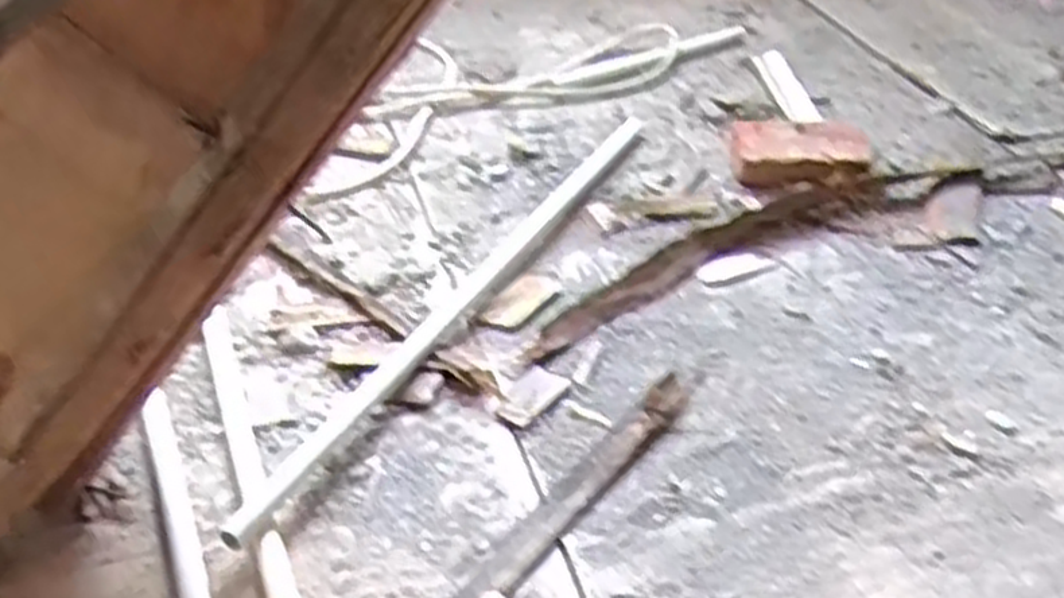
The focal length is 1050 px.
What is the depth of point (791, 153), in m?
1.255
